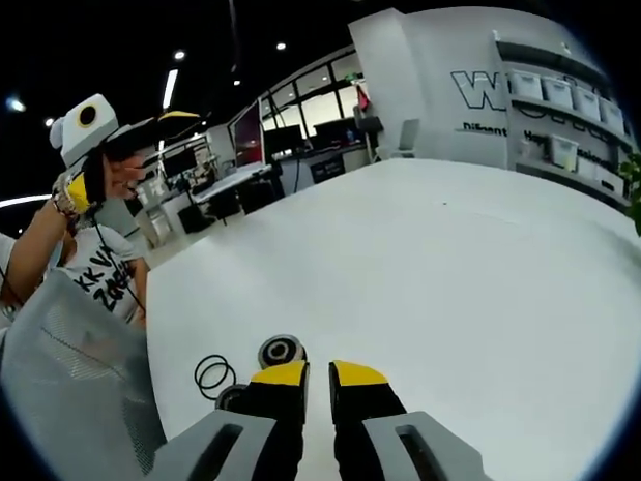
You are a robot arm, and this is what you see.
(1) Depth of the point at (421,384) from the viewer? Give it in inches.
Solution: 5.2 in
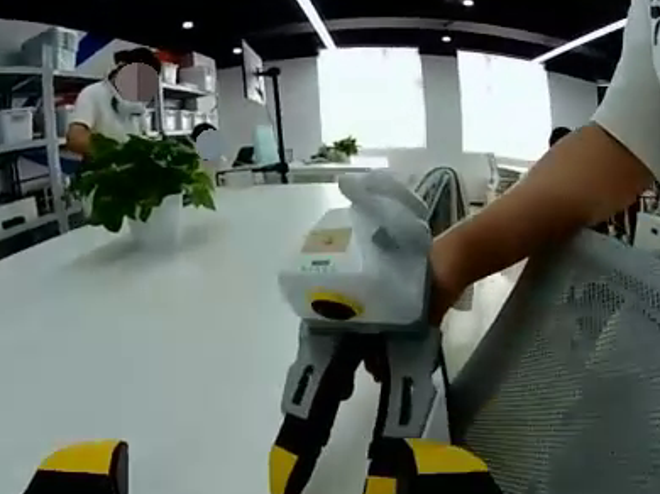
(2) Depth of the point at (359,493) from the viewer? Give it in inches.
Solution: 8.1 in
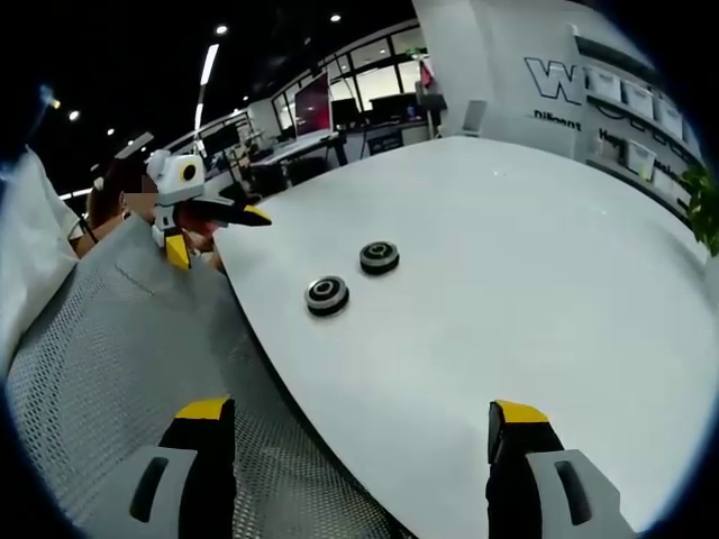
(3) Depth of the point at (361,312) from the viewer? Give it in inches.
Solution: 8.7 in
